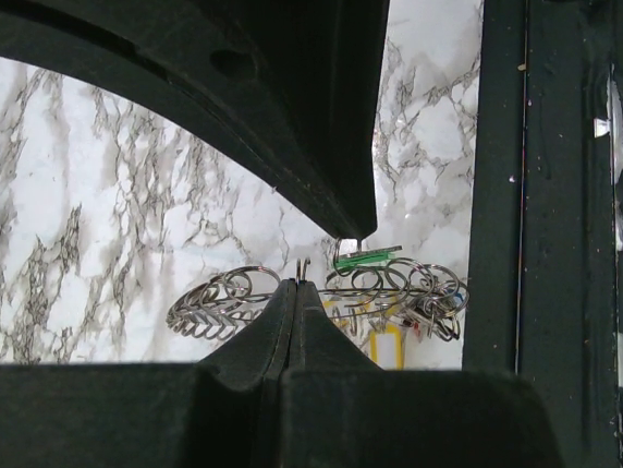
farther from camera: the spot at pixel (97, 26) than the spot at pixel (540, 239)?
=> No
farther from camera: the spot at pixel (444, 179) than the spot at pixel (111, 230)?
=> No
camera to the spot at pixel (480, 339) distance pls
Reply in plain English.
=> Maybe 12.3 inches.
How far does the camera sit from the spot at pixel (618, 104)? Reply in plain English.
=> Estimated at 12.8 inches.
